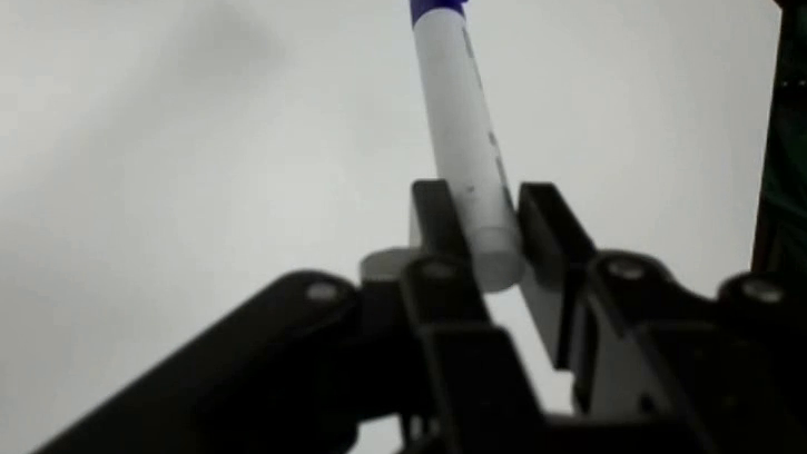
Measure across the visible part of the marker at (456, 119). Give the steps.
Real size ≈ 1.4 cm
Edge pixels: (428, 126), (489, 112)
Apparent size = √((489 − 428)² + (126 − 112)²) = 63 px
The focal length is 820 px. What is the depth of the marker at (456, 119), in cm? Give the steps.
Distance from the camera = focal length × real size / apparent size = 820 × 1.4 / 63 = 18.2 cm
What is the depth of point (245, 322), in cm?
11.3
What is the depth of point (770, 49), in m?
0.66
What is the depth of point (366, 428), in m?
0.34
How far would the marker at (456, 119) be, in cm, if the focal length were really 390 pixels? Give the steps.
Distance from the camera = focal length × real size / apparent size = 390 × 1.4 / 63 = 8.7 cm
